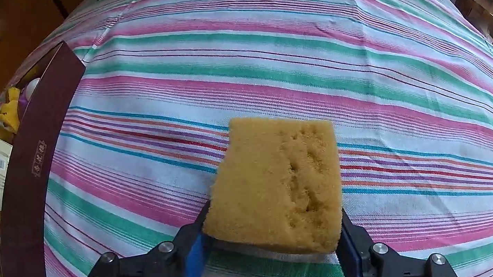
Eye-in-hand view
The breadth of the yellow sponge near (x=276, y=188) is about 2 inches.
